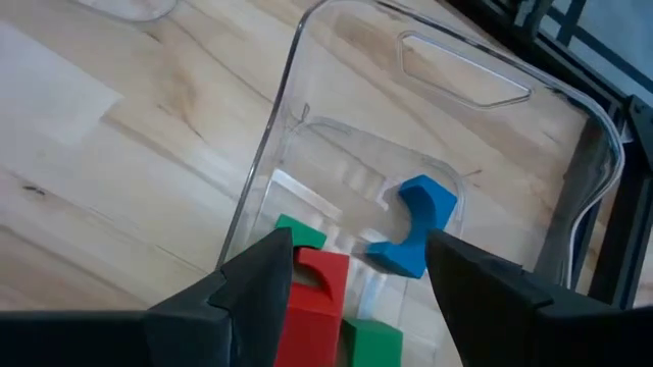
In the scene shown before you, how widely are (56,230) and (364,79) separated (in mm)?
222

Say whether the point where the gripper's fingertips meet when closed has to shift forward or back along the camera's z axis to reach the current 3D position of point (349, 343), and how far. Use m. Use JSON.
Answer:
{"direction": "forward", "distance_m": 0.080}

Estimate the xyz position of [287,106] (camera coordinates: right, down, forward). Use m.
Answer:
(-0.033, -0.056, 0.235)

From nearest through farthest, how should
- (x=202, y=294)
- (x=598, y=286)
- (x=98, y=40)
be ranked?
(x=202, y=294) → (x=98, y=40) → (x=598, y=286)

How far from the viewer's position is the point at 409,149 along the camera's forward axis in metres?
0.255

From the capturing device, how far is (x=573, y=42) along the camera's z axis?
29.6cm

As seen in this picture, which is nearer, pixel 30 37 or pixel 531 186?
pixel 30 37

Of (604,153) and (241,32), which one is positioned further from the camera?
(604,153)

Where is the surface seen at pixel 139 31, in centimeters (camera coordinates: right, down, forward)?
(-12.9, -10.2, 21.7)

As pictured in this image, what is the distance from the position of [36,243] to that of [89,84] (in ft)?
0.323

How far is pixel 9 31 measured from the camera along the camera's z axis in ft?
0.645

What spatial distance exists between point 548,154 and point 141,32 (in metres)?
0.337

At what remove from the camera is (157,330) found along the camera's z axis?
3.9 cm

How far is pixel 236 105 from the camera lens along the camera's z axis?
0.225 meters

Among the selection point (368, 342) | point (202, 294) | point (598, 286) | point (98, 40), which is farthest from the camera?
point (598, 286)

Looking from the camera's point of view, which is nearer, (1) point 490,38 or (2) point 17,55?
(2) point 17,55

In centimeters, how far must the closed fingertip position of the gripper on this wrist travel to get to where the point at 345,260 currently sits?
8.4

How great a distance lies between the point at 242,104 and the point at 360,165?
0.093m

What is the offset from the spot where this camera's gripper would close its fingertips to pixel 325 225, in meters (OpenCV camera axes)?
(-0.016, 0.010, 0.117)

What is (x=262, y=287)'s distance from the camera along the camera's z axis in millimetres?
75

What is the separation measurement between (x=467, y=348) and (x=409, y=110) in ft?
0.685

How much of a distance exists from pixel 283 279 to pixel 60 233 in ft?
0.551

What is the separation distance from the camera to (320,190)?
0.230 m

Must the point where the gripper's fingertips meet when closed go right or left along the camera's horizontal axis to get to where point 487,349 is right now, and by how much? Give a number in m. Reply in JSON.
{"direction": "right", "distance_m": 0.023}

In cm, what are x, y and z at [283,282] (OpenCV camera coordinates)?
(-1.4, 2.7, 9.1)

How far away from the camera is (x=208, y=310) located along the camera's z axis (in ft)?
0.190

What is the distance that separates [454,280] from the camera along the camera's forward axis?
8.5 centimetres
